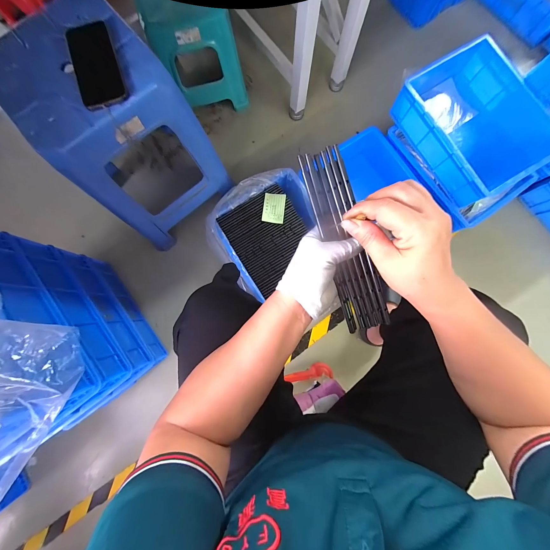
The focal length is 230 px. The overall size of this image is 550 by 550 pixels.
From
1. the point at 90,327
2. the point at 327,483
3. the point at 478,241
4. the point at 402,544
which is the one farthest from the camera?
the point at 478,241

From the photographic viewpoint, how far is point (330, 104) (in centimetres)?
89.1

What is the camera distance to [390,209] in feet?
0.678

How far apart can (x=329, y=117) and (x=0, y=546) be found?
6.128 feet

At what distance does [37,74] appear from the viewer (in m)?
0.411

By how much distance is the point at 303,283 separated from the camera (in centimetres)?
25.3

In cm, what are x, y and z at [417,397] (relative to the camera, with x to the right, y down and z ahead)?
(23.2, 19.9, 37.7)

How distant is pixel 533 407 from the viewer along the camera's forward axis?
230 millimetres

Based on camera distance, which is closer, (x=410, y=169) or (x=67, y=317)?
(x=67, y=317)

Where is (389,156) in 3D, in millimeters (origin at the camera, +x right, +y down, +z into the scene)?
(384, -396, 775)

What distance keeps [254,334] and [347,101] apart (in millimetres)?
1003

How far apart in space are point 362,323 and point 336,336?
47.8 centimetres

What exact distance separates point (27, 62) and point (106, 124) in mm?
186

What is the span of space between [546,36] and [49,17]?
1622 millimetres

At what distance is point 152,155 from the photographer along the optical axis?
833 mm

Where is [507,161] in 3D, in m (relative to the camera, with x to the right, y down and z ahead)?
(0.770, -0.374, 0.769)

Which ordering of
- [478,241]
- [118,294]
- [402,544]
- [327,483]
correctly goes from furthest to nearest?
1. [478,241]
2. [118,294]
3. [327,483]
4. [402,544]

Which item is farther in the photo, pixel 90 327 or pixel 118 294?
pixel 118 294

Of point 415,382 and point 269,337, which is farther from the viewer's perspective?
point 415,382

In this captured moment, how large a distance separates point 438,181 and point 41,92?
0.979 metres

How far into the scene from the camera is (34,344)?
0.864 feet

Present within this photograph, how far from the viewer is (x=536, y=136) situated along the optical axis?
69.4cm

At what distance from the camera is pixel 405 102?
0.688 metres
